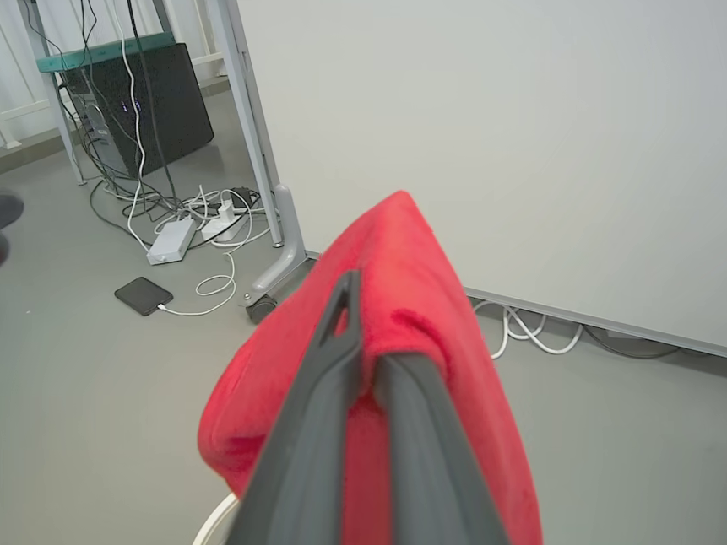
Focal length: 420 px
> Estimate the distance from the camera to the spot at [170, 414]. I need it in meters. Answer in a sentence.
The spot at [170, 414] has a depth from the camera of 0.743 m.
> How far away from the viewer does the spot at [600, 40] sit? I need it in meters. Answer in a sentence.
Seen from the camera, the spot at [600, 40] lies at a depth of 0.470 m.
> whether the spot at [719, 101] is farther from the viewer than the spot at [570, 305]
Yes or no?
No
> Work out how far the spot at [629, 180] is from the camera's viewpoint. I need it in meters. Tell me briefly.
The depth of the spot at [629, 180] is 0.540 m.
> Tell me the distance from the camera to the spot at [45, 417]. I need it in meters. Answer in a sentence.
The camera is separated from the spot at [45, 417] by 0.774 m.
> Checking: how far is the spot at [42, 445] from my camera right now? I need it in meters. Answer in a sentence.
The spot at [42, 445] appears at a camera distance of 0.722 m.
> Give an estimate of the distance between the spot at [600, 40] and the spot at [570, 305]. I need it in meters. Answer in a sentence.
Taking depth into account, the spot at [600, 40] and the spot at [570, 305] are 0.412 m apart.
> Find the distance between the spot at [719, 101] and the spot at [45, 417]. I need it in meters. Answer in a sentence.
Going straight from the spot at [719, 101] to the spot at [45, 417] covers 1.163 m.
